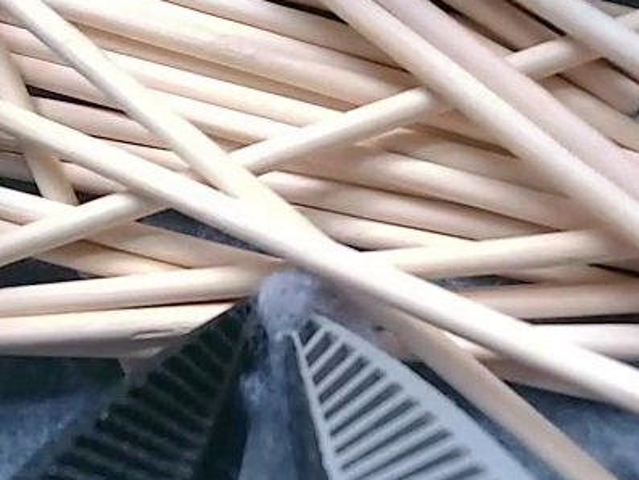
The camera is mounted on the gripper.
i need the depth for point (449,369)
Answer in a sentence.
Point (449,369) appears at a camera distance of 11.7 centimetres.

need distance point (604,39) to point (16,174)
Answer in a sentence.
The vector from point (604,39) to point (16,174) has a length of 11.0 centimetres.

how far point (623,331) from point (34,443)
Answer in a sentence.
Going straight from point (623,331) to point (34,443) covers 11.0 centimetres.

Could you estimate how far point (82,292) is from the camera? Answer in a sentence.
The range from the camera to point (82,292) is 12.9 centimetres.

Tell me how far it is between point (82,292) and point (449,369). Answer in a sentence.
Point (82,292) and point (449,369) sit about 6.5 centimetres from each other.

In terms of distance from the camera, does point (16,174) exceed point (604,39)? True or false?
True.

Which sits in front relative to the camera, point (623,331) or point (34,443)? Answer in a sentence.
Of point (623,331) and point (34,443), the camera is closer to point (623,331).

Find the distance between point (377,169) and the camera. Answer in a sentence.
Point (377,169) has a depth from the camera of 12.9 centimetres.

